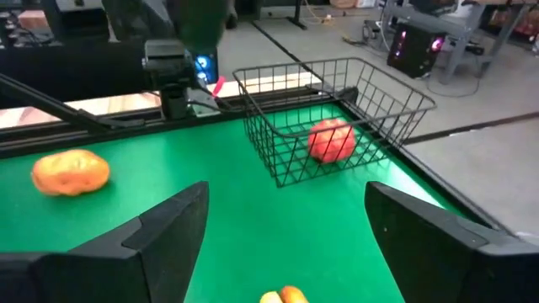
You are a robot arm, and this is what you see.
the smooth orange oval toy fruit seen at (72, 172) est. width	6cm
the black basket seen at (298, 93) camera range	68cm
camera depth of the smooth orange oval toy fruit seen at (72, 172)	37cm
